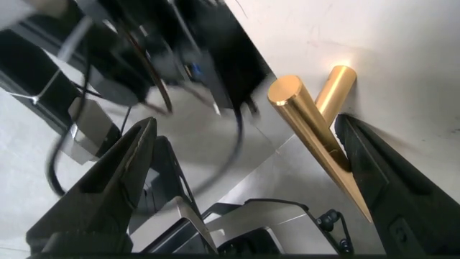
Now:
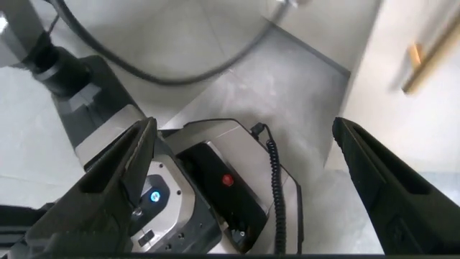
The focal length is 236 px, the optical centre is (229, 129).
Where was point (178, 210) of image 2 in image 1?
out of view
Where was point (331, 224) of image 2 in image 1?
out of view
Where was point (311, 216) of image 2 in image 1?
out of view
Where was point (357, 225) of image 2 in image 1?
out of view
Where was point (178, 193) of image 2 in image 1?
out of view
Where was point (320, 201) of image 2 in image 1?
out of view
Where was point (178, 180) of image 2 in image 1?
out of view
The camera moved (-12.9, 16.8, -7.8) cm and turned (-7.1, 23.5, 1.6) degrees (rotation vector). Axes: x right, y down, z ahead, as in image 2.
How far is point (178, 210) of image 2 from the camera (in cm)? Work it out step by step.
Match in image 1: out of view, so can't triangulate
Depth: about 47.1 cm
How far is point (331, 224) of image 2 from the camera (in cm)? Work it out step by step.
Match in image 1: out of view, so can't triangulate
Depth: about 69.4 cm
